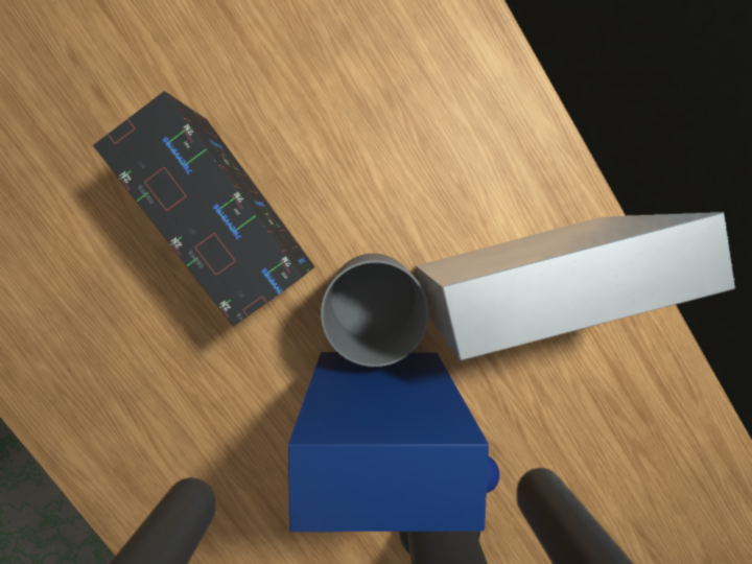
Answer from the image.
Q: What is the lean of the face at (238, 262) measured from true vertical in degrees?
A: 90
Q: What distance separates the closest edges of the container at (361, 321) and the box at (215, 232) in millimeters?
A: 22
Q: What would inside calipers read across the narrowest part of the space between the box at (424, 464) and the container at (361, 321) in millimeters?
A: 16
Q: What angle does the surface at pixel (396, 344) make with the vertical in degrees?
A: 0
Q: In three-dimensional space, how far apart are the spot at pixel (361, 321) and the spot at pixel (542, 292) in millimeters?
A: 199
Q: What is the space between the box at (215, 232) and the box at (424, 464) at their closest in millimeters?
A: 76
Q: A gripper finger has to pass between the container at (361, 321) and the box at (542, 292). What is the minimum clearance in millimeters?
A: 6
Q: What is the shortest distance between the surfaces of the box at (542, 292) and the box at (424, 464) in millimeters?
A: 40
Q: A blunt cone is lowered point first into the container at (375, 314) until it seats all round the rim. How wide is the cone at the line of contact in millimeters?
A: 86
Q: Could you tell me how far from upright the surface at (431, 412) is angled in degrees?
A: 0
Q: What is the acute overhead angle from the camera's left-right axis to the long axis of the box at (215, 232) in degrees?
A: 55
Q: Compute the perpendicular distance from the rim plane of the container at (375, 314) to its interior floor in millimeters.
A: 86
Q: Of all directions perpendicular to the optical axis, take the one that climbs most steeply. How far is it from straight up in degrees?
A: 82
